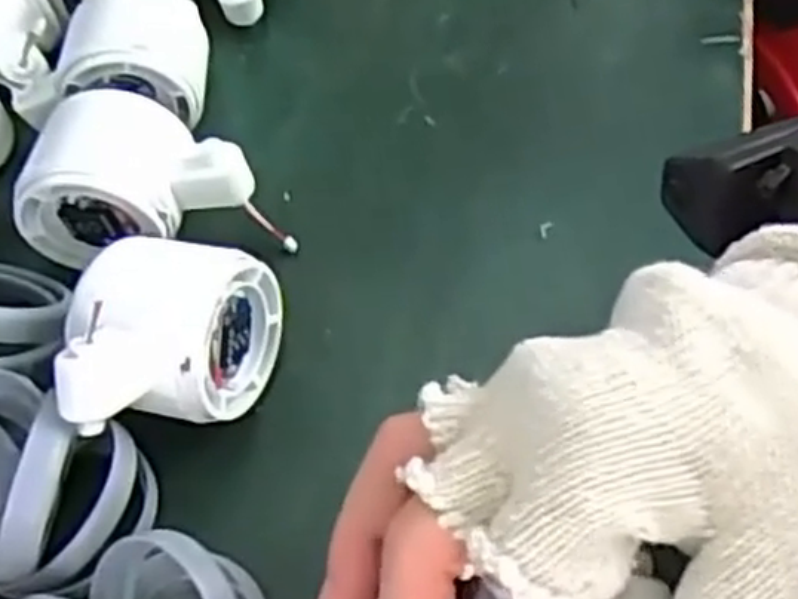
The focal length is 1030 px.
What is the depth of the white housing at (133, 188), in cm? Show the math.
Endpoints: (13, 186), (255, 185)
Actual size: about 9.4 cm
Size in pixels = sqrt((255 - 13)^2 + (186 - 185)^2) = 242 px
Depth = focal length * actual size / size in pixels = 1030 * 9.4 / 242 = 40.0 cm
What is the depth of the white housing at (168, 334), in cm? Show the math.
Endpoints: (64, 334), (282, 334)
Actual size: about 7.3 cm
Size in pixels = 282 - 64 = 218 px
Depth = focal length * actual size / size in pixels = 1030 * 7.3 / 218 = 34.5 cm
